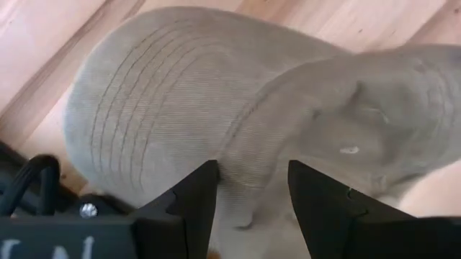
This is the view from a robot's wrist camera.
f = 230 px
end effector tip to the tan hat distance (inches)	1.9
